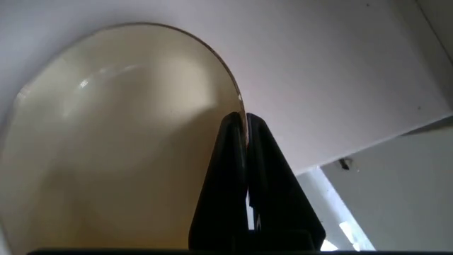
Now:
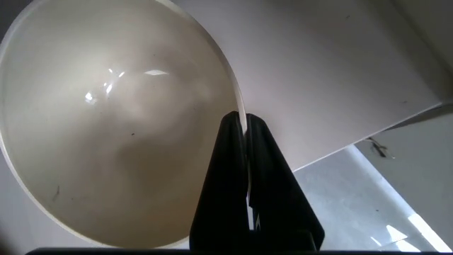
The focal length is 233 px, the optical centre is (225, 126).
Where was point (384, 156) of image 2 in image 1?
[347, 168]
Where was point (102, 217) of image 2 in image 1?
out of view
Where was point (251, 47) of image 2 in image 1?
[251, 18]
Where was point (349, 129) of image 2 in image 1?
[358, 131]
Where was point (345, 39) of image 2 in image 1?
[361, 28]
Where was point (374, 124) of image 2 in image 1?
[386, 129]
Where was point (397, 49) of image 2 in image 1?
[415, 49]
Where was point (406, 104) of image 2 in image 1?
[420, 110]
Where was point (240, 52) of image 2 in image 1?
[236, 20]
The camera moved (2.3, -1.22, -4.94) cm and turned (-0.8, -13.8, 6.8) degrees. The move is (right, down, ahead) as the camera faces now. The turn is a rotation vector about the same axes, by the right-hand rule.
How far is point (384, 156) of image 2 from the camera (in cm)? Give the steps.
In image 1: (347, 168)
Lens distortion: small
With the camera's turn undone = (347, 168) rotated by (0.8, 13.8, -6.8) degrees = (435, 151)
Parallax in x = 435 - 384 = 51 px
Pixels from centre = 435 - 225 = 210 px
Depth = (focal length × move right - pixels from centre × move ahead) / parallax = (233 × 2.3 - 210 × (-4.94)) / 51 = (535.9 - (-1037.4)) / 51 = 1573.3 / 51 = 30.8 cm
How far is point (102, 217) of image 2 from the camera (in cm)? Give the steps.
In image 1: out of view, so can't triangulate
Estimated depth ≈ 14.8 cm
